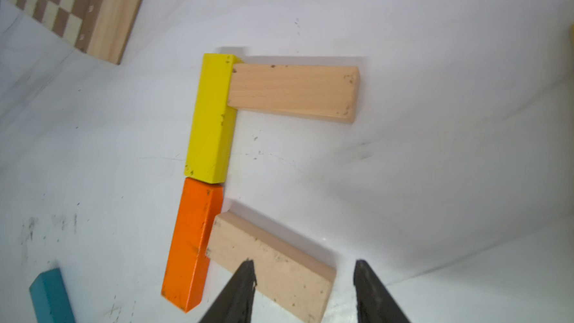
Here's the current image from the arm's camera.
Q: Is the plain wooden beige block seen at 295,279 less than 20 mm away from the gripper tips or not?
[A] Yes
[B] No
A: [B] No
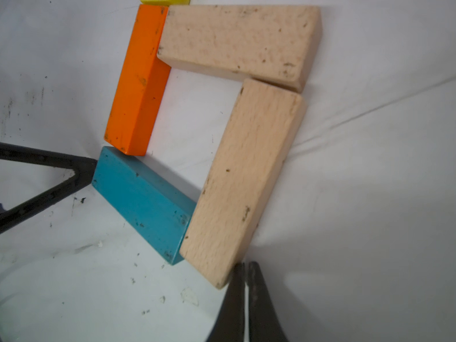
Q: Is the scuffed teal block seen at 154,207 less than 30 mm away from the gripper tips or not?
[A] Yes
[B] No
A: [B] No
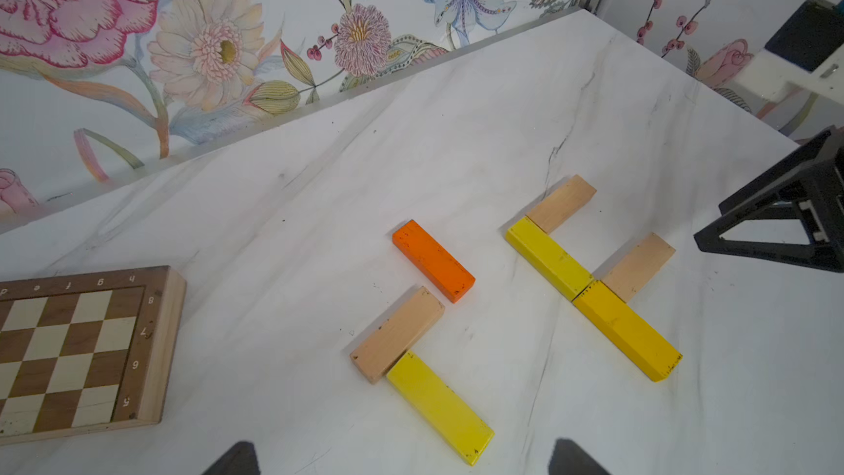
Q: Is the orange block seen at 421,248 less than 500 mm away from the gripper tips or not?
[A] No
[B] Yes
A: [B] Yes
